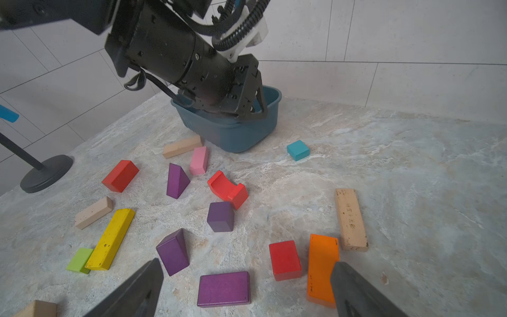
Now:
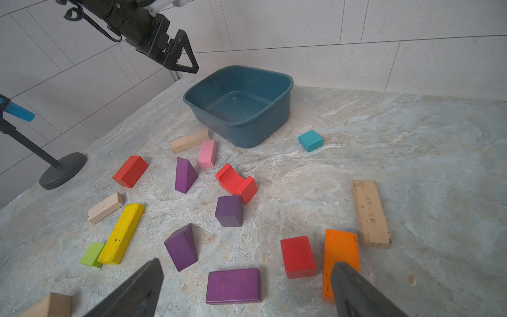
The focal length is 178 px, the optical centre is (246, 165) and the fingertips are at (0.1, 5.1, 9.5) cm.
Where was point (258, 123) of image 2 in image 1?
[249, 129]
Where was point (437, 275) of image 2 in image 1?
[406, 275]
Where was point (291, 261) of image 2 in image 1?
[279, 264]
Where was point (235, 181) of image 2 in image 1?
[226, 188]
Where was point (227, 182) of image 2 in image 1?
[219, 189]
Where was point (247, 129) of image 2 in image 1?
[238, 135]
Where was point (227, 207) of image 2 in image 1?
[219, 213]
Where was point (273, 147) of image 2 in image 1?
[263, 155]
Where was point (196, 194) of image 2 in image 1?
[187, 199]
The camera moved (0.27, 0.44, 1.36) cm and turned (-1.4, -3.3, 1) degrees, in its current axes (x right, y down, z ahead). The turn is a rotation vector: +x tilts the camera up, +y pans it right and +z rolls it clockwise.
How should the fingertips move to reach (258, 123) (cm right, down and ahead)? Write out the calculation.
In image 1: (249, 129)
Lens distortion: small
With the camera's turn undone = (249, 129) rotated by (1.4, 3.3, -1) degrees = (259, 124)
Shift in x = 259 - 258 = 1 px, too small to triangulate
Depth ≈ 30.6 cm
Right of the camera ≈ 2.1 cm
Down from the camera ≈ -6.7 cm
Offset = (right, down, depth) - fingertips = (2.1, -6.7, 30.6) - (0.1, 5.1, 9.5) = (2.0, -11.8, 21.1) cm
If I closed now, would that point be between the fingertips? no
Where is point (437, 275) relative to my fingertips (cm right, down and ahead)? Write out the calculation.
In image 1: (406, 275)
Lens distortion: small
With the camera's turn undone = (406, 275) rotated by (1.4, 3.3, -1) degrees = (425, 272)
Shift in x = 425 - 437 = -12 px
Pixels from centre = 425 - 246 = 179 px
Depth = (focal length · move right - pixels from centre · move ahead) / shift = (178 · 0.27 - 179 · 1.36) / (-12) = (48.06 - 243.44) / (-12) = -195.38 / (-12) = 16.3 cm
Right of the camera ≈ 17.5 cm
Down from the camera ≈ 9.4 cm
Offset = (right, down, depth) - fingertips = (17.5, 9.4, 16.3) - (0.1, 5.1, 9.5) = (17.4, 4.3, 6.8) cm
If I closed now, would that point be between the fingertips? no
